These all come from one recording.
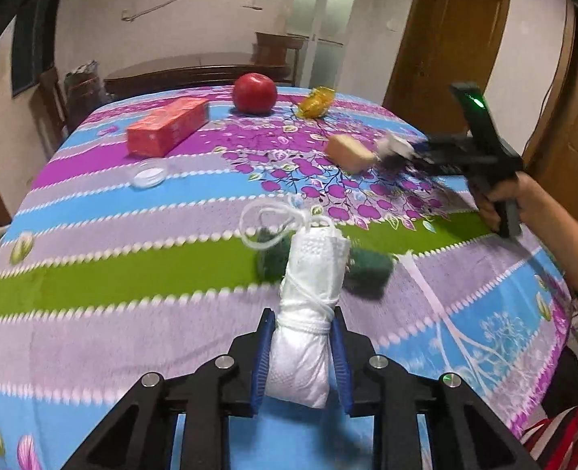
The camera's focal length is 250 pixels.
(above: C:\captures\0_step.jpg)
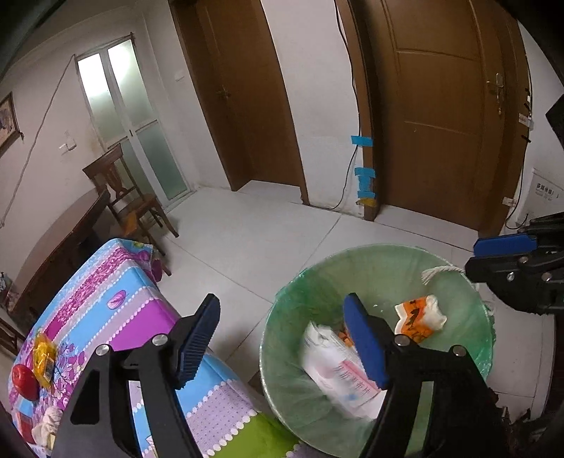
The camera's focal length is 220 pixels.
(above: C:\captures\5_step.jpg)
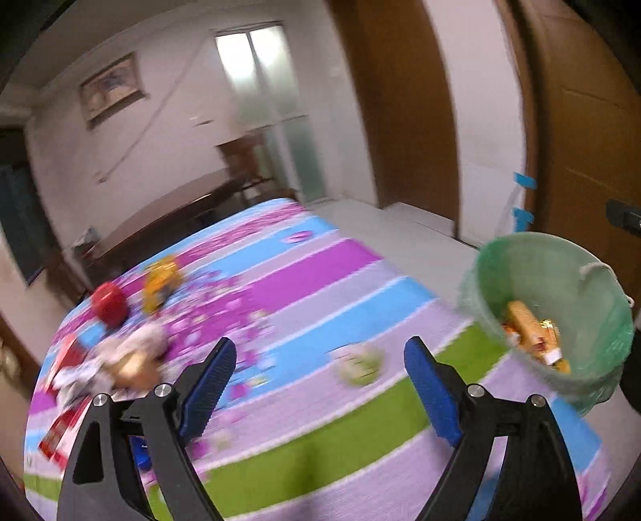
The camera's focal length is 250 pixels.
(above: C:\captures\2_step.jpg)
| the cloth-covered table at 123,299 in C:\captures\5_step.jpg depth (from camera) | 25.7 centimetres |
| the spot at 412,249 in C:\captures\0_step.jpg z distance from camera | 20.1 centimetres |
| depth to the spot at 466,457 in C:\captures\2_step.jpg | 4.1 centimetres |
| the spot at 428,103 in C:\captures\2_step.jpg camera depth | 121.3 centimetres |
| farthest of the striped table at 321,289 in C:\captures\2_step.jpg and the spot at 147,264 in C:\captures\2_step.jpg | the spot at 147,264 in C:\captures\2_step.jpg |
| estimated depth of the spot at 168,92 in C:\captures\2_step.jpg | 130.7 centimetres |
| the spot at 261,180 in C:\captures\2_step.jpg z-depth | 189.2 centimetres |
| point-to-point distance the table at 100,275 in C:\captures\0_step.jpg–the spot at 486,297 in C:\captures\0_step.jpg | 32.1 centimetres |
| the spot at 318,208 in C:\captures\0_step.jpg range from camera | 21.9 centimetres |
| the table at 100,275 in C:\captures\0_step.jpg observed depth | 13.7 centimetres |
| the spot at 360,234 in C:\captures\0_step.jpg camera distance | 20.3 centimetres |
